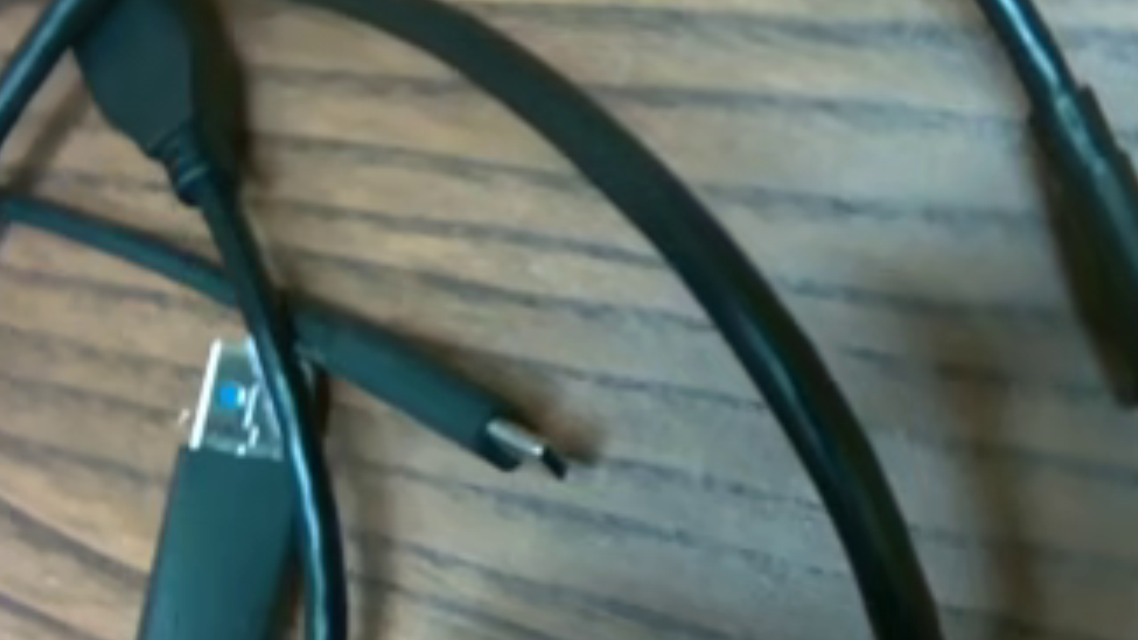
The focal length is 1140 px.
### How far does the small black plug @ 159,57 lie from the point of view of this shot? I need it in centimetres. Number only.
13.7

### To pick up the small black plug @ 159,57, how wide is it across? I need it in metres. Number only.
0.017

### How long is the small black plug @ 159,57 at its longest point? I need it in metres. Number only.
0.024

